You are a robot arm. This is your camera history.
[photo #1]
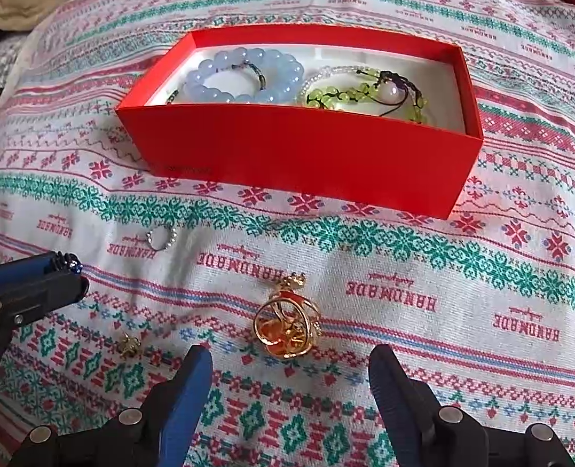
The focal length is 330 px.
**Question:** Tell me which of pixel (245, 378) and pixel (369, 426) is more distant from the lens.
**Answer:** Pixel (245, 378).

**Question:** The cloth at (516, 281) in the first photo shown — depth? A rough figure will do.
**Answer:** 131 millimetres.

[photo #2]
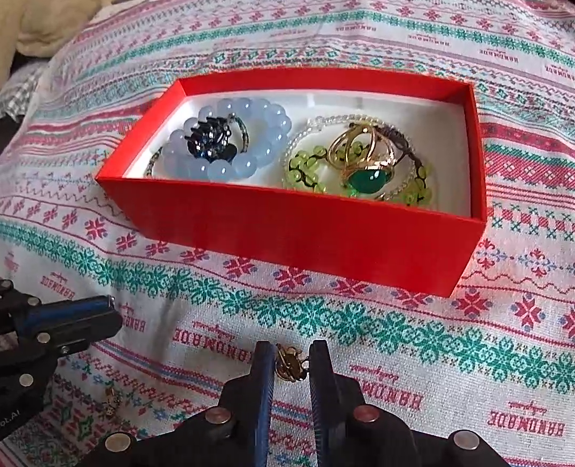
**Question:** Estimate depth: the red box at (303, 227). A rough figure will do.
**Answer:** 128 millimetres.

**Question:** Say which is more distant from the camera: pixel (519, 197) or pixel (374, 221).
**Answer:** Pixel (519, 197).

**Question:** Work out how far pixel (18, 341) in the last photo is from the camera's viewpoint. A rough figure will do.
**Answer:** 113 millimetres.

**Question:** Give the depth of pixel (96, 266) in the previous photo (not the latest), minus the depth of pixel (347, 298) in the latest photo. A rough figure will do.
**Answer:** 30 millimetres.

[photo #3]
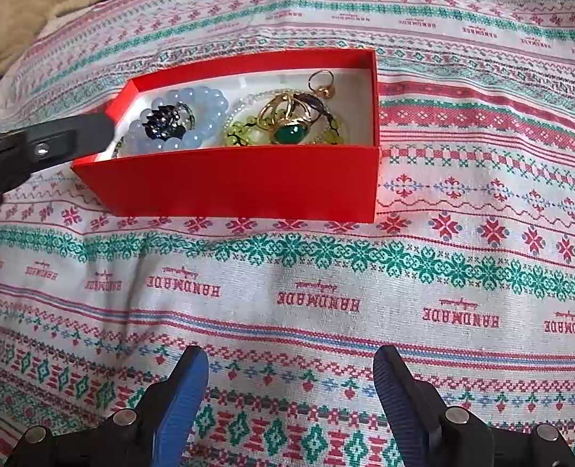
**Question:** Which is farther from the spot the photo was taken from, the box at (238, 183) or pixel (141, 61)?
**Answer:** Pixel (141, 61).

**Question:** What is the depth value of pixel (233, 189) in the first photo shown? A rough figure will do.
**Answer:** 183 millimetres.

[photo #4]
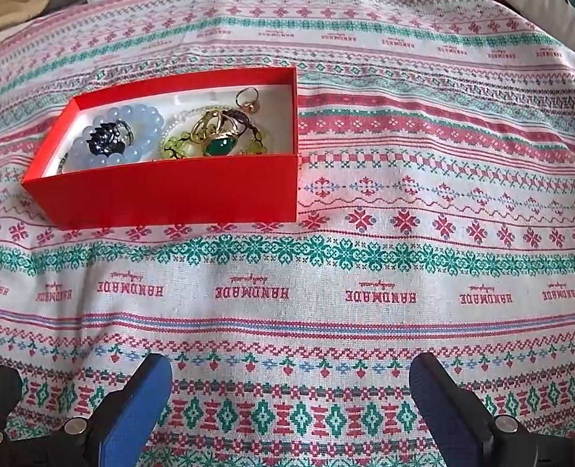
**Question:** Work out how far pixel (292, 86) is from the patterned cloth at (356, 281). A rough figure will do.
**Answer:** 139 millimetres.

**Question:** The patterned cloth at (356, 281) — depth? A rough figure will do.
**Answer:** 177 millimetres.

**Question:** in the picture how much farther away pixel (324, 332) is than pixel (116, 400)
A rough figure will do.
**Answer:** 89 millimetres.

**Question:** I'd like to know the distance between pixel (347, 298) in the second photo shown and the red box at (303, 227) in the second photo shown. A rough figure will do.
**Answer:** 36 millimetres.

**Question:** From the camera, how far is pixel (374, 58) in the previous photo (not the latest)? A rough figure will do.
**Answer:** 168 millimetres.

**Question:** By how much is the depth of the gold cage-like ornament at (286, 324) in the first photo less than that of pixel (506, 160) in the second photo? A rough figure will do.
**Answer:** 42 millimetres.

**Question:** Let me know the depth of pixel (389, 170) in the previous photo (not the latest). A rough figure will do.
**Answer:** 192 millimetres.

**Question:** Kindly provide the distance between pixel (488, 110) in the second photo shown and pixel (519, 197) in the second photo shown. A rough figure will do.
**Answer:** 73 millimetres.

